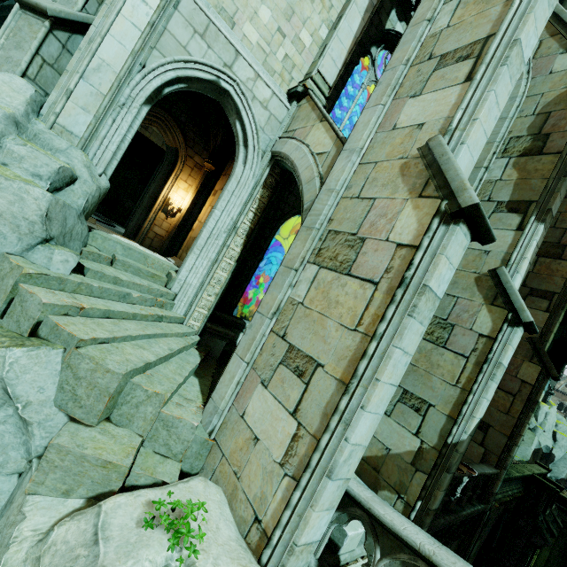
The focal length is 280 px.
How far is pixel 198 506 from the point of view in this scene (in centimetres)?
361

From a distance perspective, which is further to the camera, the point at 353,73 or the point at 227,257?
the point at 353,73

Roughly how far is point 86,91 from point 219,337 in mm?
6286

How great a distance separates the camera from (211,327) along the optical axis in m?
8.00

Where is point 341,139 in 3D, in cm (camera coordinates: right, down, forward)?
(116, -288, 568)

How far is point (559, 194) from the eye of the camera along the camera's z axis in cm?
657

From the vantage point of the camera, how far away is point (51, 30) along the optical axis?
17.2 feet

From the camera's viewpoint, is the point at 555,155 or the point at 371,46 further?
the point at 371,46

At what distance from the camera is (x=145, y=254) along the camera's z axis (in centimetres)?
759

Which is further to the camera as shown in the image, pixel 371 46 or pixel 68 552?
pixel 371 46

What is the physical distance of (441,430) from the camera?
20.3ft

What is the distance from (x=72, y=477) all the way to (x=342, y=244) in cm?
490

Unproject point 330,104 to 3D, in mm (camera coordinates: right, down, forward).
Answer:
(1505, -5667, 9000)

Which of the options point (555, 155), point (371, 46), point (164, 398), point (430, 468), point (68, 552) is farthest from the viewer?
point (371, 46)

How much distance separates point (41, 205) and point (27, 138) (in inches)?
57.7

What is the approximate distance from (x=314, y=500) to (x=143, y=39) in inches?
329

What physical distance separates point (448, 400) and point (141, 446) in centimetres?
620

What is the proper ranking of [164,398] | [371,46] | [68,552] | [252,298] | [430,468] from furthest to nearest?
[252,298] → [371,46] → [430,468] → [164,398] → [68,552]

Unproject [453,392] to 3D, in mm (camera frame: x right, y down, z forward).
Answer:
(3775, 2435, 6309)

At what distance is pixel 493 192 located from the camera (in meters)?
7.46

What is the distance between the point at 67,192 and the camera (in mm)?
5371

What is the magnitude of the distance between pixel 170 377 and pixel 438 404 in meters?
5.80

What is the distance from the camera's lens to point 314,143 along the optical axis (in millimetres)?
6508
